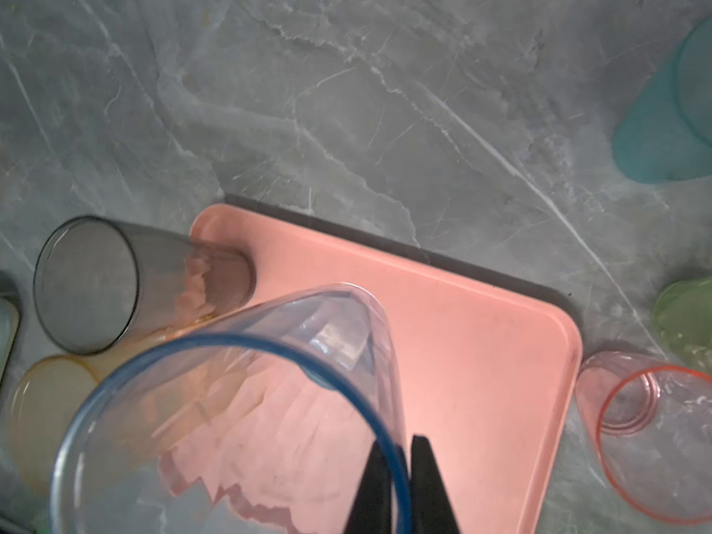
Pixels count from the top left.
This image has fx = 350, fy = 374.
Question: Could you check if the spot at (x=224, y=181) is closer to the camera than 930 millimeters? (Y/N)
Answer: Y.

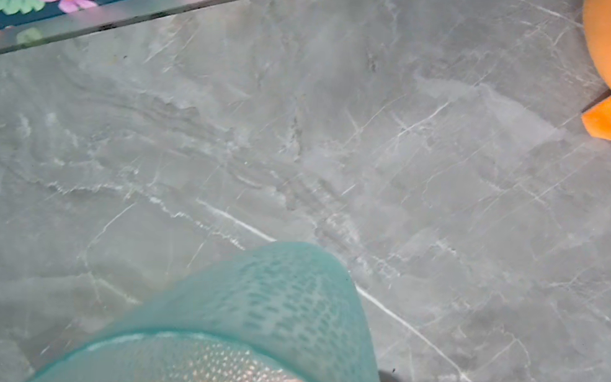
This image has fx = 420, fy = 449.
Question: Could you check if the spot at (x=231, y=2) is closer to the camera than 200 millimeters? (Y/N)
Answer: N.

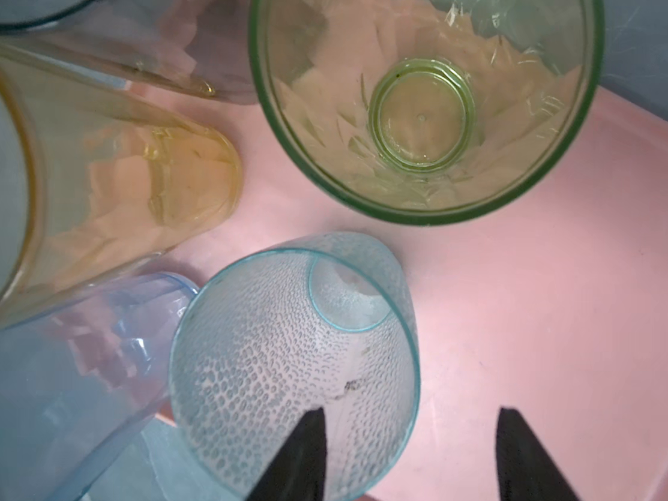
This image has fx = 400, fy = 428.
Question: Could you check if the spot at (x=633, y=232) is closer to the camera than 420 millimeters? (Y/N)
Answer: Y.

